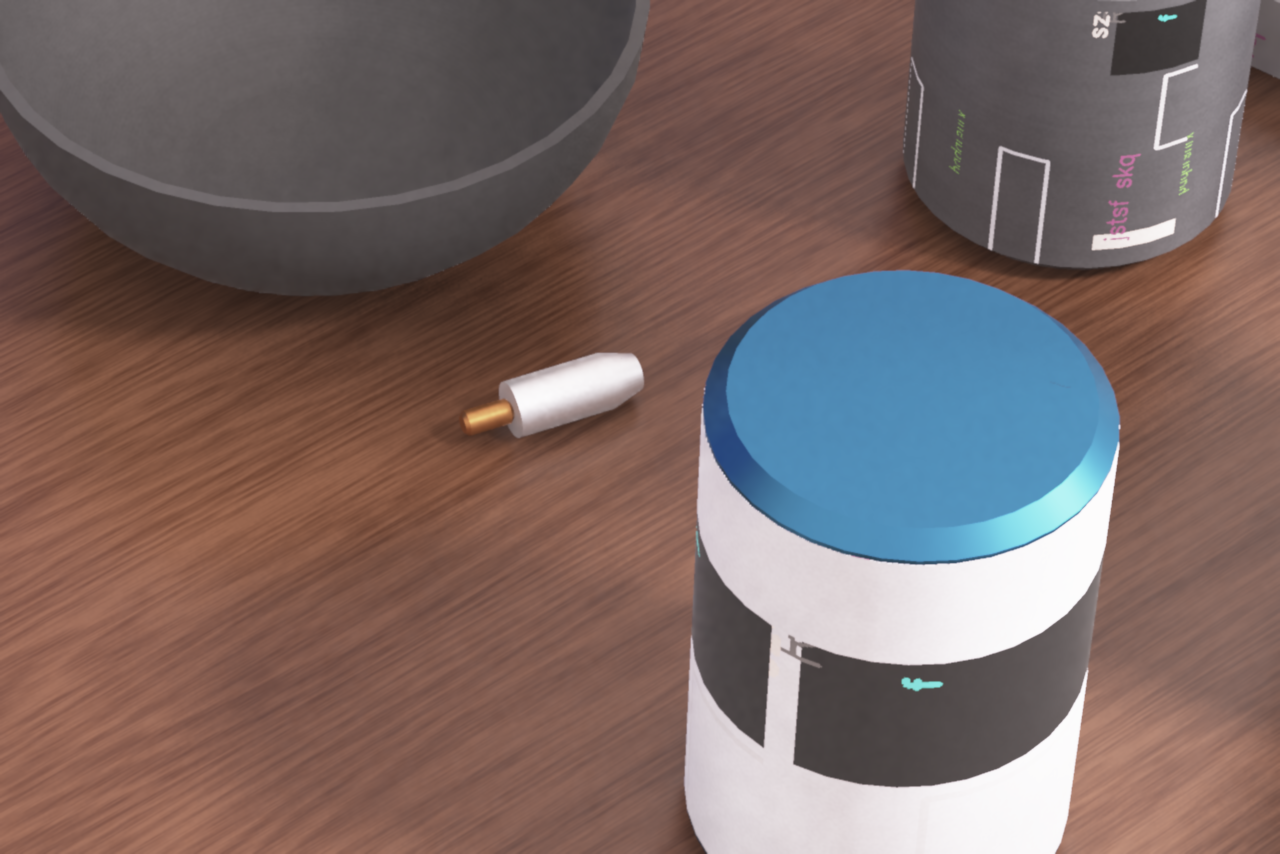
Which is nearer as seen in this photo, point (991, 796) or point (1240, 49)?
point (991, 796)

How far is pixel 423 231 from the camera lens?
90.5 cm

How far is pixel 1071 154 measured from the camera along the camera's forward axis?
937 millimetres

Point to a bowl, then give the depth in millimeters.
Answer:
[314, 126], 990 millimeters

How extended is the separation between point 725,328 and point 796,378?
172 millimetres

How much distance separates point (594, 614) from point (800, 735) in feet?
0.347

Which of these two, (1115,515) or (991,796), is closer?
(991,796)

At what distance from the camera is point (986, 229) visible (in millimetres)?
959

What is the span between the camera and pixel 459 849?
2.768 ft

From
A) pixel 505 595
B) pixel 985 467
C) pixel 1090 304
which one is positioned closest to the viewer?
pixel 985 467

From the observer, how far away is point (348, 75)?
1.002 m

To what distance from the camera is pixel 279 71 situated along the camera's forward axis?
1002 millimetres

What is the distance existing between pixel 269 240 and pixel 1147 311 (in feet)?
0.642

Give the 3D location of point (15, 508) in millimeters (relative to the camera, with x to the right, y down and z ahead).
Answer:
(-129, 17, 907)

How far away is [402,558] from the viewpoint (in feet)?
2.950

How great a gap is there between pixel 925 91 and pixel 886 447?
0.203 metres

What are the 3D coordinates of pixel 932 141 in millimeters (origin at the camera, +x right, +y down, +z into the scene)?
(64, -62, 959)

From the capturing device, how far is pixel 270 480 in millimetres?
914

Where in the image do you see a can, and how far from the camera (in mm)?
[895,572], 756 mm
